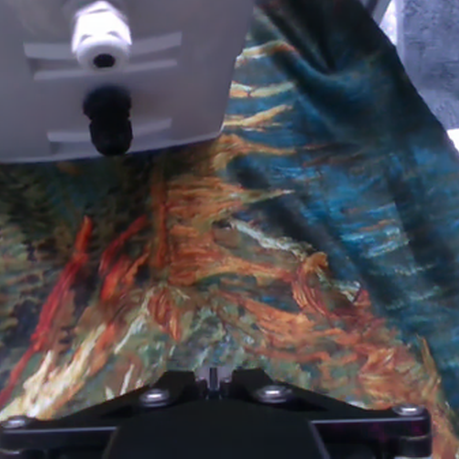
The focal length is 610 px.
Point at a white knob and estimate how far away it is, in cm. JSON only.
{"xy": [101, 36], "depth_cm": 28.6}
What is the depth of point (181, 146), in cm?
45.9
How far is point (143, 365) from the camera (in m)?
0.385
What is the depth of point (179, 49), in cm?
35.3
